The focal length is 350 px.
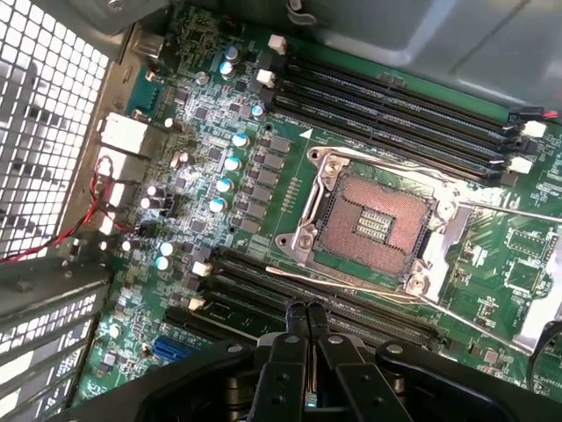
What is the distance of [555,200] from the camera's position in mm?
196

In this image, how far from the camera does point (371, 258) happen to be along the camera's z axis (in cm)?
20.5

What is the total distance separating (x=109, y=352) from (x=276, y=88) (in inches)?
7.71

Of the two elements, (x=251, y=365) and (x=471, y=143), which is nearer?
(x=251, y=365)

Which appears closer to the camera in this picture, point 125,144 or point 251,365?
point 251,365

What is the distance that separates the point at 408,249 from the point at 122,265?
0.178 metres

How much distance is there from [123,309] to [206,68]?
0.530ft

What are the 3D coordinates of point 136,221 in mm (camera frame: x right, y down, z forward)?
(-91, 4, 219)

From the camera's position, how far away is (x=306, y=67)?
0.672 feet

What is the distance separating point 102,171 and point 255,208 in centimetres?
8.8

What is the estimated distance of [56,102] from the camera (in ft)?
0.512

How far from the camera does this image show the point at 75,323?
0.198 metres

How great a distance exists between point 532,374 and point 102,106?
0.933 feet

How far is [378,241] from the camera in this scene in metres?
0.204

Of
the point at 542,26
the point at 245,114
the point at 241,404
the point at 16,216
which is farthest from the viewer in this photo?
the point at 245,114

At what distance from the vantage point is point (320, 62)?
0.669 ft

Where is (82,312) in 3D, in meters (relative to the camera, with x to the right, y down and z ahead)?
(-0.116, 0.057, 0.201)

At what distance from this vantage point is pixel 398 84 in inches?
7.93

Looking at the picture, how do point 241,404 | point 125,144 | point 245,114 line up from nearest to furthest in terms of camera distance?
point 241,404 → point 125,144 → point 245,114

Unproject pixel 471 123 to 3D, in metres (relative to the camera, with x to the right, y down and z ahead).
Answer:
(0.110, -0.053, 0.198)

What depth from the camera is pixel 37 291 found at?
170 mm

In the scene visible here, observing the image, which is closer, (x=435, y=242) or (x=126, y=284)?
(x=435, y=242)

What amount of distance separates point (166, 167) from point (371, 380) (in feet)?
0.583
